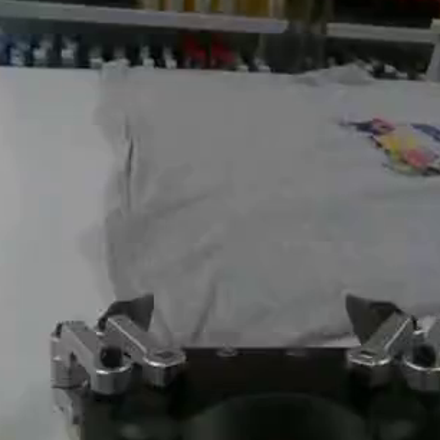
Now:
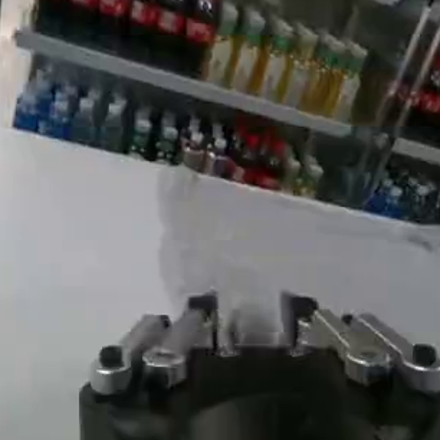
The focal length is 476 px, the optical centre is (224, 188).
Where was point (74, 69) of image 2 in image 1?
[22, 26]
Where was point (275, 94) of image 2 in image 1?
[209, 6]
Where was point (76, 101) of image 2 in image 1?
[31, 53]
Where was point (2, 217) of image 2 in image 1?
out of view
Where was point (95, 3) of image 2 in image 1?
out of view
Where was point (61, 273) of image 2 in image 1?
[10, 139]
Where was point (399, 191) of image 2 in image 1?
hidden
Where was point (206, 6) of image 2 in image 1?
out of view
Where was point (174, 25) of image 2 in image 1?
out of view
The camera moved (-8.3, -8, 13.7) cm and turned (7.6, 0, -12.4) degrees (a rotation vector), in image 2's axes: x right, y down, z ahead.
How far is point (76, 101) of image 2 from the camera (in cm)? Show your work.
Same point in image 1: (31, 53)
Lens distortion: small
With the camera's turn undone = (31, 53) rotated by (-7.6, 0, 12.4) degrees = (63, 82)
Shift in y = 82 - 101 = -19 px
Pixels from centre = 82 - 188 = -106 px
Depth = (focal length · move down - pixels from centre · move ahead) / shift = (476 · (-8) - (-106) · 13.7) / (-19) = (-3808 - (-1452.2)) / (-19) = -2355.8 / (-19) = 124.0 cm
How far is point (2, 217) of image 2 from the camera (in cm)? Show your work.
Same point in image 1: out of view, so can't triangulate
Depth ≈ 32.4 cm
